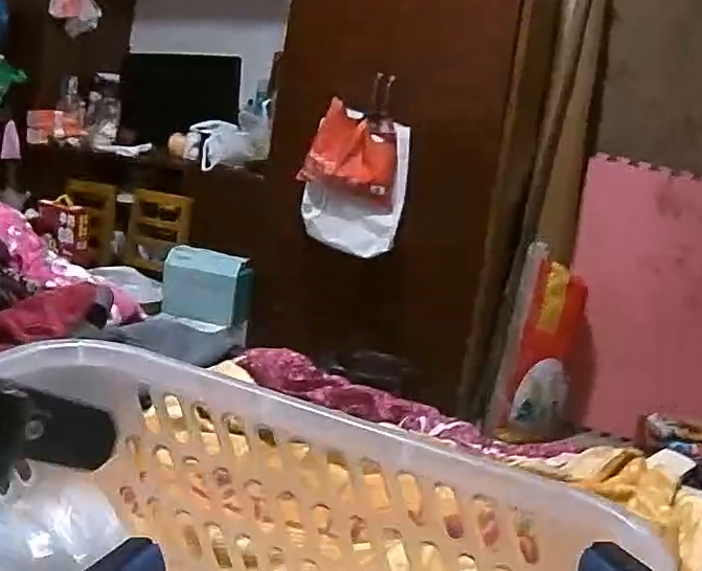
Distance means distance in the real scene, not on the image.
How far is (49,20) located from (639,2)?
2.296 metres

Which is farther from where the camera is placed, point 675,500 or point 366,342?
point 366,342

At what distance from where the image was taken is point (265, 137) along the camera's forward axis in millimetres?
2724

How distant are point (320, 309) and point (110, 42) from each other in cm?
164.6

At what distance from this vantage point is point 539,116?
8.152ft

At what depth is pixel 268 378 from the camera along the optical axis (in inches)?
51.78

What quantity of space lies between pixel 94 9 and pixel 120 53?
28.2cm

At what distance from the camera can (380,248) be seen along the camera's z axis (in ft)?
7.894

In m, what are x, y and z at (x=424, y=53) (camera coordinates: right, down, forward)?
(0.221, -0.722, 2.343)

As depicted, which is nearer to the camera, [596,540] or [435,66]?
[596,540]

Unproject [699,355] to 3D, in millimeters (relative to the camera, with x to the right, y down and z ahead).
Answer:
(1192, 219, 2481)

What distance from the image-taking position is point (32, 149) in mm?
2986

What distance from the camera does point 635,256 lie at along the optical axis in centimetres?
253.9

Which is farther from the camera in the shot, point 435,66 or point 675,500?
point 435,66

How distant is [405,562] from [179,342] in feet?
4.297

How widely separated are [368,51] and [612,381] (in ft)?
4.537

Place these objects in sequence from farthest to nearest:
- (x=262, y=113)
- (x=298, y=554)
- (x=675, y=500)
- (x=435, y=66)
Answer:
(x=262, y=113), (x=435, y=66), (x=675, y=500), (x=298, y=554)

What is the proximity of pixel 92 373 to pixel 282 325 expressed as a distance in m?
2.285

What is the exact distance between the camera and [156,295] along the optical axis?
254.4 centimetres

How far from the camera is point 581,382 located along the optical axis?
8.639 ft

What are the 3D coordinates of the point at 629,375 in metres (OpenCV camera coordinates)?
(0.965, 0.302, 2.578)

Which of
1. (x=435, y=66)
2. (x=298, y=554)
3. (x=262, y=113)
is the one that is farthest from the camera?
(x=262, y=113)

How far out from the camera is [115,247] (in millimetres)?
2849
